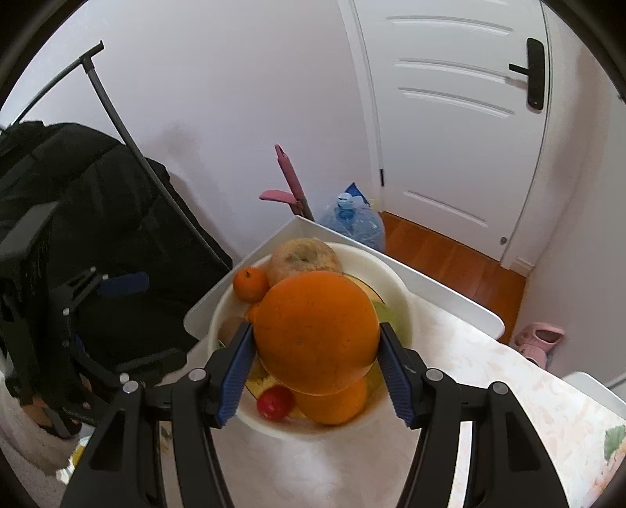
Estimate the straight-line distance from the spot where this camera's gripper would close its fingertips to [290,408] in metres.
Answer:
0.096

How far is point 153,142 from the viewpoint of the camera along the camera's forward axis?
0.450 metres

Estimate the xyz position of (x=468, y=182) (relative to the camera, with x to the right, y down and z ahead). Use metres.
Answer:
(0.682, -0.368, 0.847)

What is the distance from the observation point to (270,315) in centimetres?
10.4

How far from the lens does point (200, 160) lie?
57.7 centimetres

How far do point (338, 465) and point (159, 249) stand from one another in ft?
1.603

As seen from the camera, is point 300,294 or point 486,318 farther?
point 486,318

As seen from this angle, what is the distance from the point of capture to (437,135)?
0.805 m

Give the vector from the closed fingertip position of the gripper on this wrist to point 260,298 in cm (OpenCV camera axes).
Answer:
(-5.4, -0.4, 10.4)

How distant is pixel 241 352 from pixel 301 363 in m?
0.026

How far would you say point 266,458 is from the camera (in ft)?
0.535

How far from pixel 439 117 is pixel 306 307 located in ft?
3.345

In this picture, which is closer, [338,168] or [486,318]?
[486,318]

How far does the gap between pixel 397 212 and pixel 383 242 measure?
1.837 ft

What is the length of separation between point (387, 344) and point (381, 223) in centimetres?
82.4

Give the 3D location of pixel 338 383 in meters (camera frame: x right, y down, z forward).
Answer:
(0.011, 0.053, 0.098)

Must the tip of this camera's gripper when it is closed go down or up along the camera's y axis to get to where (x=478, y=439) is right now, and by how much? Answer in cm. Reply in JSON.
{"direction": "down", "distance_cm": 2.0}

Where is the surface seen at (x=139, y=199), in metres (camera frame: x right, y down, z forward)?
(-0.363, -0.139, 0.393)

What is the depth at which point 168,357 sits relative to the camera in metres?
0.128

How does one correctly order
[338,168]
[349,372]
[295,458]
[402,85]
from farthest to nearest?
[338,168] > [402,85] > [295,458] > [349,372]

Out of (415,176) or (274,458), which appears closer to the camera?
(274,458)

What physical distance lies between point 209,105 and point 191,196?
268mm

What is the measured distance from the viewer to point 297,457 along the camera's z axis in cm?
16.0

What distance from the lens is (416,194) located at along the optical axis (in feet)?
3.691

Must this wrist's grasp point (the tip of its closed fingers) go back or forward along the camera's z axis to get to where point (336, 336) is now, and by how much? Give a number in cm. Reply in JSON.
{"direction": "back", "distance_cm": 3.3}

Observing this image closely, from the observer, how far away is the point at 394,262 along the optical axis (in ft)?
0.732

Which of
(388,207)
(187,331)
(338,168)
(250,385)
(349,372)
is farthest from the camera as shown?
(388,207)
